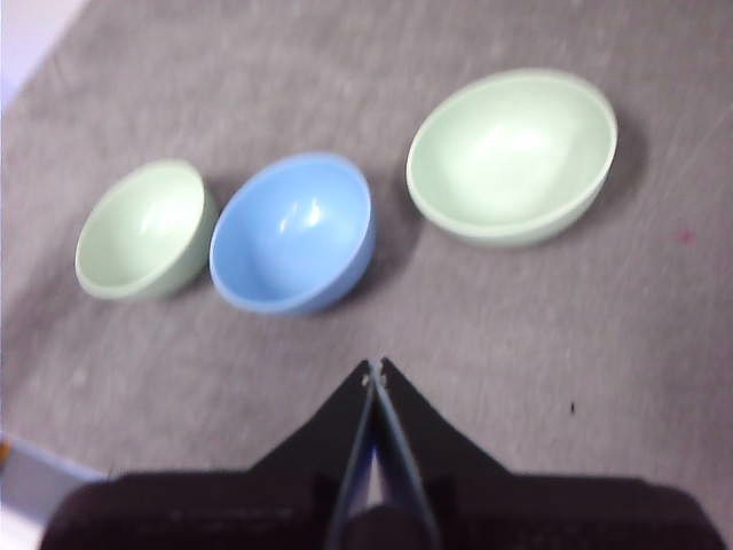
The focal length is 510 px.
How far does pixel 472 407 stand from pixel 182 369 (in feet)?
0.80

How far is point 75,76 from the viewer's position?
0.77 meters

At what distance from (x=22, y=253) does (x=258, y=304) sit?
0.41 meters

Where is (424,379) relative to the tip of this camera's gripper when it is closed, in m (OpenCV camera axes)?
(0.033, 0.046, 0.215)

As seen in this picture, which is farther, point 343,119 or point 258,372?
point 343,119

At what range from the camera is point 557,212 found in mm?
299

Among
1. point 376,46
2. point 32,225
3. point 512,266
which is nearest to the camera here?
point 512,266

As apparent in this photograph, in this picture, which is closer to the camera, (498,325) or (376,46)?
(498,325)

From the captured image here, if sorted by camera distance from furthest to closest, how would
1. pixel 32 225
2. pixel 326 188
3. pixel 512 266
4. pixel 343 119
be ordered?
pixel 32 225
pixel 343 119
pixel 326 188
pixel 512 266

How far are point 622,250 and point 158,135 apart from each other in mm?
514

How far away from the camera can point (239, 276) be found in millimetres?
408

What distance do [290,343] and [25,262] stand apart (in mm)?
383

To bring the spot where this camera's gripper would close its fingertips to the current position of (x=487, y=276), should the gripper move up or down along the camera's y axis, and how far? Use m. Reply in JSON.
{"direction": "up", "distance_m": 0.023}

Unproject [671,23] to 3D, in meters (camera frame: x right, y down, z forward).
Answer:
(0.233, -0.197, 0.408)

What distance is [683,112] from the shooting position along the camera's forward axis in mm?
368

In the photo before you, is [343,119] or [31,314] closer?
[343,119]

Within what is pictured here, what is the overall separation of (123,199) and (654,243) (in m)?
0.45

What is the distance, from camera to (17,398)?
488mm

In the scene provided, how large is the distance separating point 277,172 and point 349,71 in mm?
169

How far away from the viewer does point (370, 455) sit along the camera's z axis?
0.383ft

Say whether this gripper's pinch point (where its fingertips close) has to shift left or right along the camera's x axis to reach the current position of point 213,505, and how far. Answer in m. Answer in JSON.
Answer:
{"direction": "left", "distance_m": 0.017}

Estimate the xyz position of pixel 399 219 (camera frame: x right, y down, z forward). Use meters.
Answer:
(0.019, -0.044, 0.422)

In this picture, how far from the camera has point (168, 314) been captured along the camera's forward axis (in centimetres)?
46.8

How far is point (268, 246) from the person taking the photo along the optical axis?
1.453 feet

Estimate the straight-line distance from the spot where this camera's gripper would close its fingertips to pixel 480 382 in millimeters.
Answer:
216

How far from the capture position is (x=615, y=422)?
29.5 centimetres

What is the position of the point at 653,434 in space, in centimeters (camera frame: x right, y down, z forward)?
(15.3, 8.9, 28.6)
